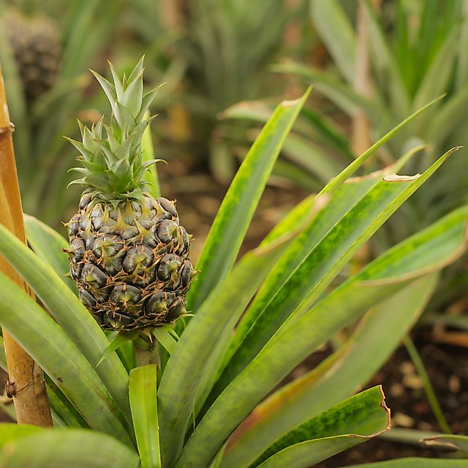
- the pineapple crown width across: 7.3 centimeters
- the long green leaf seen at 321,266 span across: 4.3 centimeters
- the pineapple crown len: 11.2 centimeters
